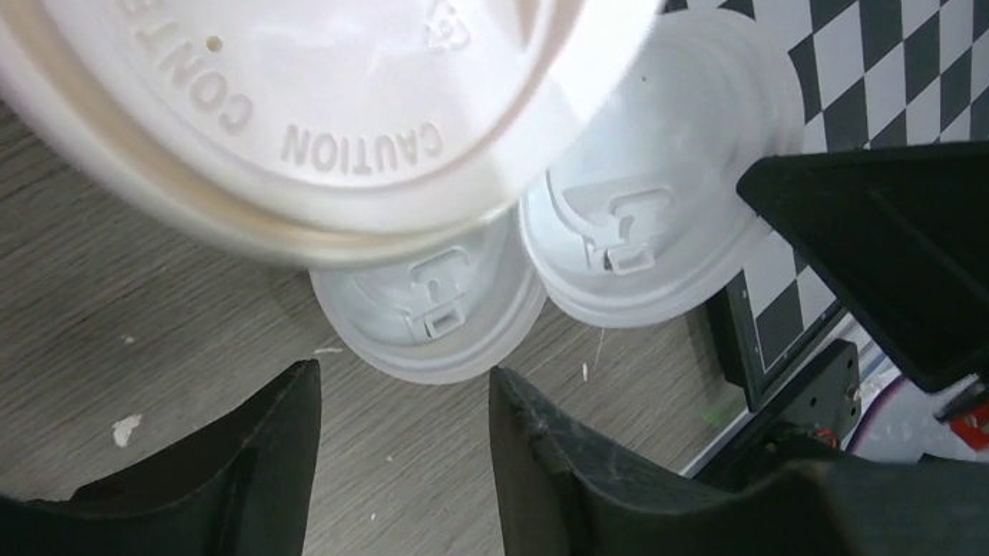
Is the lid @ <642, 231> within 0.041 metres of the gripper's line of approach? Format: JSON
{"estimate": false}
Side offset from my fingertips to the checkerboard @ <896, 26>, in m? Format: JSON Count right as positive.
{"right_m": 0.238}
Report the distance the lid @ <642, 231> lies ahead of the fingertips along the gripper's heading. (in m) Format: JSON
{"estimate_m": 0.059}
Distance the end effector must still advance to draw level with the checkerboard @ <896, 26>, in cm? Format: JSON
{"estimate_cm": 21.3}
